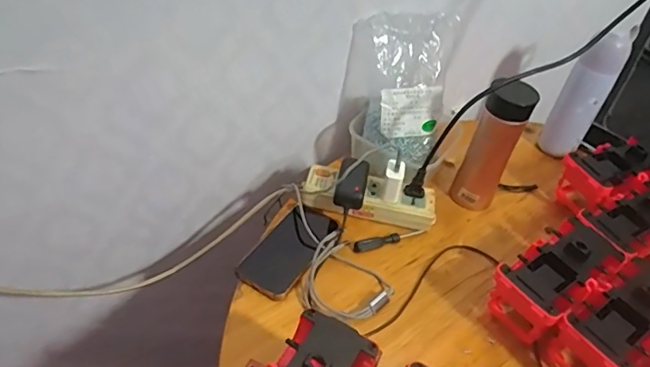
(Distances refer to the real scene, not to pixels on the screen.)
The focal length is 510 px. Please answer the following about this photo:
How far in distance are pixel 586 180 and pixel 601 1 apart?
0.412 metres

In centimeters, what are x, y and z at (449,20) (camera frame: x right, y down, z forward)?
(18.1, -23.7, 73.4)

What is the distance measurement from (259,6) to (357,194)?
0.266 metres

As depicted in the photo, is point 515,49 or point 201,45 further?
point 515,49

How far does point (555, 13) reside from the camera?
902mm

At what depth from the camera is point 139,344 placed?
3.171 ft

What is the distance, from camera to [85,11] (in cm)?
52.5

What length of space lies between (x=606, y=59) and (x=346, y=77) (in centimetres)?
39.4

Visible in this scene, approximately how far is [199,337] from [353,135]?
528 millimetres

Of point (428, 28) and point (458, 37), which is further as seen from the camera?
point (458, 37)

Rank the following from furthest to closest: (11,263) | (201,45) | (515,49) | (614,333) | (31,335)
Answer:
1. (515,49)
2. (31,335)
3. (11,263)
4. (201,45)
5. (614,333)

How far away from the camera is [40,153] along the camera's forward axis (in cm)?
61.3

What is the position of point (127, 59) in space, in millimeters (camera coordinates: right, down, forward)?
(-231, -145, 590)

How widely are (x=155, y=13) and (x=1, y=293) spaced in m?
0.460

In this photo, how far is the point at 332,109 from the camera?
2.587 feet

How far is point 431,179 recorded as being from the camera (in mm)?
793

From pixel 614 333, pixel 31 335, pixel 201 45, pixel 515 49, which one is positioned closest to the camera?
pixel 614 333

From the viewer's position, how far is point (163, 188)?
0.732m

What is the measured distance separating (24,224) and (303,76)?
0.418 m

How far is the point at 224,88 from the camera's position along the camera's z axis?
0.671 m

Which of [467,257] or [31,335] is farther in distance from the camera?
[31,335]

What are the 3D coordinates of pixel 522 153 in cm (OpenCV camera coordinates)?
(35.2, -5.3, 90.2)

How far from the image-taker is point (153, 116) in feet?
2.147
